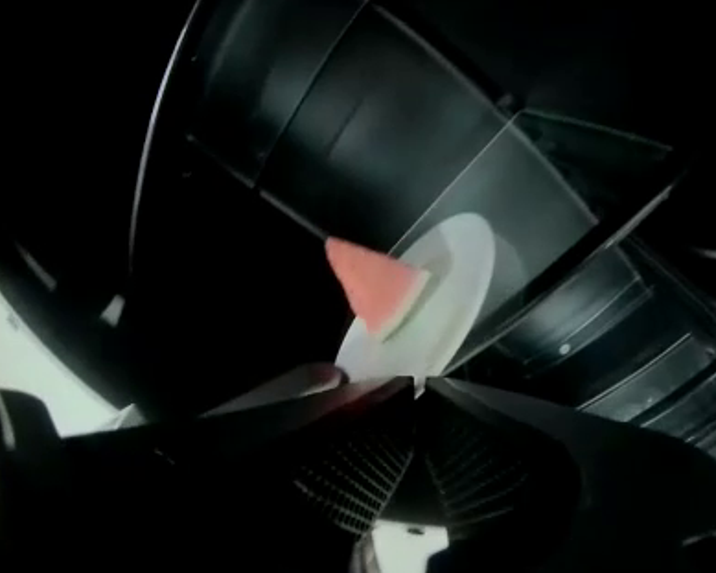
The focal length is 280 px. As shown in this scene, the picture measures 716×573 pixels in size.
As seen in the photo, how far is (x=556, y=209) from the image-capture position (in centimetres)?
28.6

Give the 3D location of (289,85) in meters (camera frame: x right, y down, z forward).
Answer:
(-0.091, -0.230, 0.282)

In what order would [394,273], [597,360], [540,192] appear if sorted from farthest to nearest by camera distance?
[597,360] > [540,192] > [394,273]

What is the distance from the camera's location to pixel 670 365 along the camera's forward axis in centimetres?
27.0

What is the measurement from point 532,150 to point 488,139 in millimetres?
56

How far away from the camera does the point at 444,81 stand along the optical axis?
242 mm

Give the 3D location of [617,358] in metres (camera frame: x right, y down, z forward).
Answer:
(0.412, 0.138, 0.334)

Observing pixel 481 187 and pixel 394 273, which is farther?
pixel 481 187

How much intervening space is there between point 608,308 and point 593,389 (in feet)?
0.48

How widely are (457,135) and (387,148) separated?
0.09 metres

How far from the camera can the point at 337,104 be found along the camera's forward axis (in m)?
0.29

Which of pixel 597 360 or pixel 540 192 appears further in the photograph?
pixel 597 360

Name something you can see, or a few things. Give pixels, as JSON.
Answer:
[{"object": "wedge", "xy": [370, 286]}]

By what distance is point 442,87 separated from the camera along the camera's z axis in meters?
0.25

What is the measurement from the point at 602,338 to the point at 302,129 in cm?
58.0

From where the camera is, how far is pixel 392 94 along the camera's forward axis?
26.6 centimetres

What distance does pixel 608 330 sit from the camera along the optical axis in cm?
36.8

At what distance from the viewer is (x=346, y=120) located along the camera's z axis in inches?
11.73
